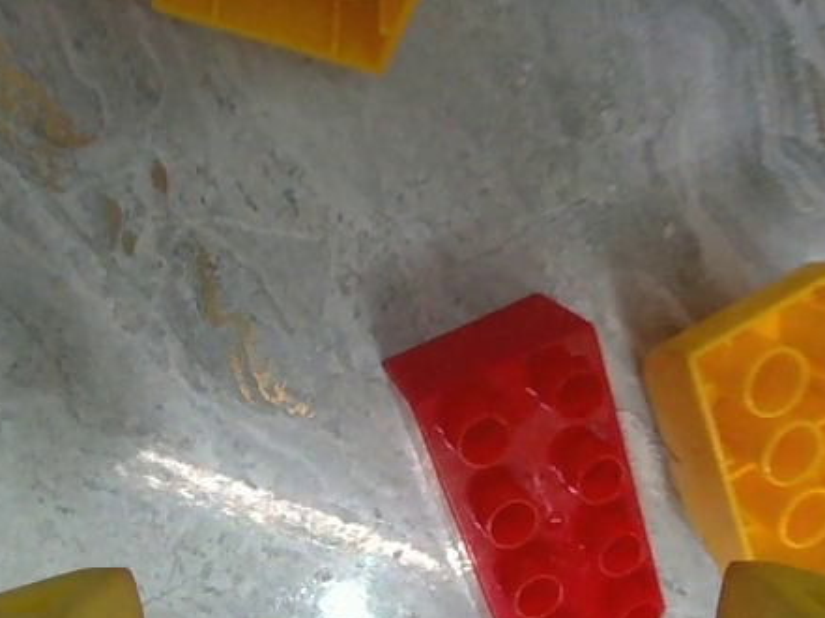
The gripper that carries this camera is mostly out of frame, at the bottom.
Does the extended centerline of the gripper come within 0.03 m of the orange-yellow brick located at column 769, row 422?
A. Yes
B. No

B

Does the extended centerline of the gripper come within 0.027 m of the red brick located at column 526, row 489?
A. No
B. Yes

B

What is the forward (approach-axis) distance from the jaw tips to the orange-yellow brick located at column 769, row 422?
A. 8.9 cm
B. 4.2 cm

B

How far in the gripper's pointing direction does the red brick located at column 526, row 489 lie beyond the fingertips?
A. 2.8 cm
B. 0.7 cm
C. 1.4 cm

A

